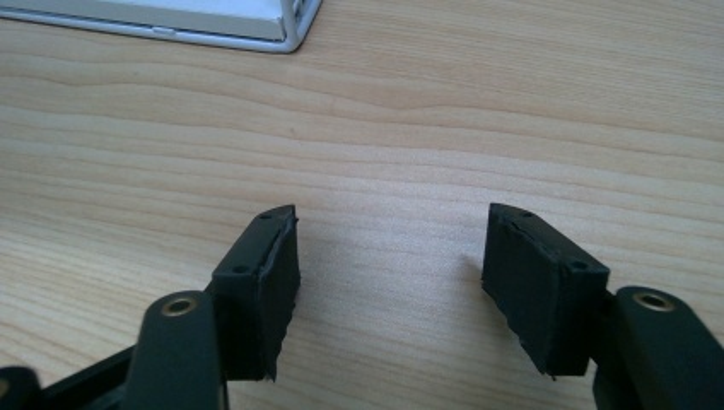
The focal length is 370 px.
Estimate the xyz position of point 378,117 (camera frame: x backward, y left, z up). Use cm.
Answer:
(-14.3, -0.6, 3.4)

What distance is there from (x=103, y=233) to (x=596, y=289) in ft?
0.437

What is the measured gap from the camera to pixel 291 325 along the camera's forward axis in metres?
0.103

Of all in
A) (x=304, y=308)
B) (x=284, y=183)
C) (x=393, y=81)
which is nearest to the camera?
(x=304, y=308)

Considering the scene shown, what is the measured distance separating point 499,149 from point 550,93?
0.040m

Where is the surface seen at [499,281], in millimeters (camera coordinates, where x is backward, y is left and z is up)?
(-85, -32, -17)

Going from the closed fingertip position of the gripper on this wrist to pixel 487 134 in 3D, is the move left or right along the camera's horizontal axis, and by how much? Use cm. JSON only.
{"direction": "right", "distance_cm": 3.8}

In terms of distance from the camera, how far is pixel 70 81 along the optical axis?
0.500 feet

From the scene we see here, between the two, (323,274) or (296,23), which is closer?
(323,274)

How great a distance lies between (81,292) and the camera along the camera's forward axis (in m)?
0.106

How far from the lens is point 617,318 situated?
0.060 meters

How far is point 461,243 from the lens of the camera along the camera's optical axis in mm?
116

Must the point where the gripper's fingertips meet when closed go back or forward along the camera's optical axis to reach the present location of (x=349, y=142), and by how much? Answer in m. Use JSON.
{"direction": "forward", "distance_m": 0.024}

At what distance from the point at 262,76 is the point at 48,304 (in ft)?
0.352

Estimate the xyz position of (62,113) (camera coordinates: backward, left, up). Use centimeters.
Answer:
(-14.3, 11.6, 3.5)

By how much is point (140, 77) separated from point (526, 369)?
176 millimetres

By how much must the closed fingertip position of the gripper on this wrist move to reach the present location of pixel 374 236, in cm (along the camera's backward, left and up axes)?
(-0.4, 0.5, -0.3)

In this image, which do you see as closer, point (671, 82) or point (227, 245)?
point (227, 245)

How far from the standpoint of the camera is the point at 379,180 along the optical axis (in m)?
0.128

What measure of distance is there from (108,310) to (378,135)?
0.332 ft

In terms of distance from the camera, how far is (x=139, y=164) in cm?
13.0

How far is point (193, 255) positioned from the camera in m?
0.113

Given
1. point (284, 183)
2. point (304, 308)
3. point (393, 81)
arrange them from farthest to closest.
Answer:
1. point (393, 81)
2. point (284, 183)
3. point (304, 308)

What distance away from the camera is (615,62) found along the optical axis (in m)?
0.161

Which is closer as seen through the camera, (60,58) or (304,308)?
(304,308)

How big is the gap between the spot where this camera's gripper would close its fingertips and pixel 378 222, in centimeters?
0.8
